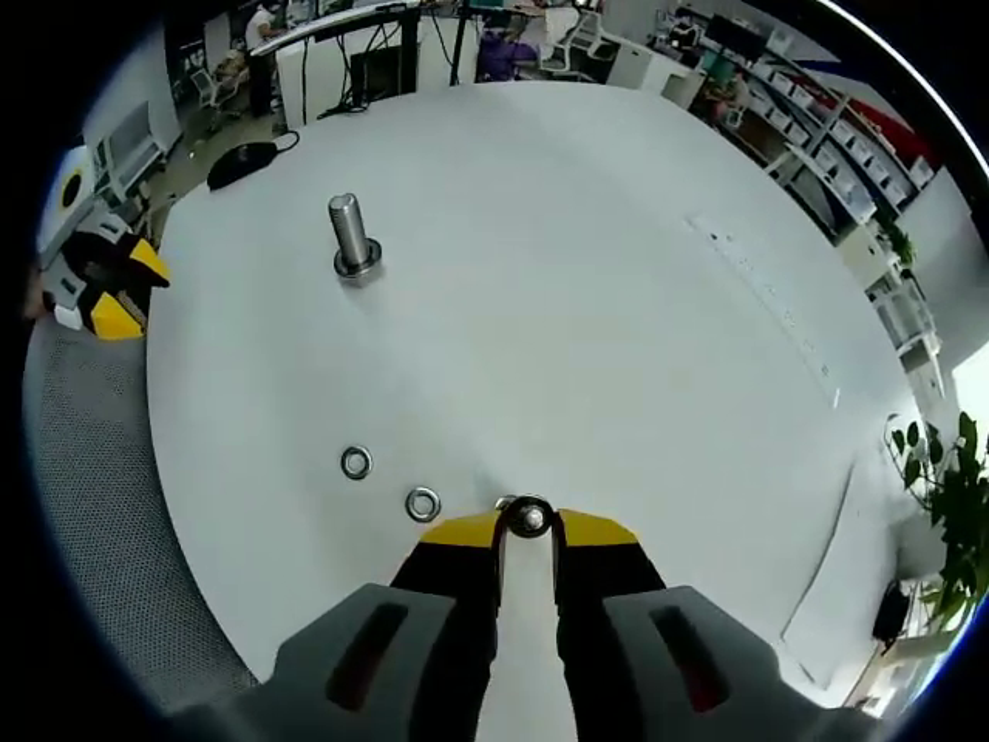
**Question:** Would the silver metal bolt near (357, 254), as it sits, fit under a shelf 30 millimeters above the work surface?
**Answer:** no

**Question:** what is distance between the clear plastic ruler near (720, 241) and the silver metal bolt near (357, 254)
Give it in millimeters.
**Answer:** It's about 385 millimeters.

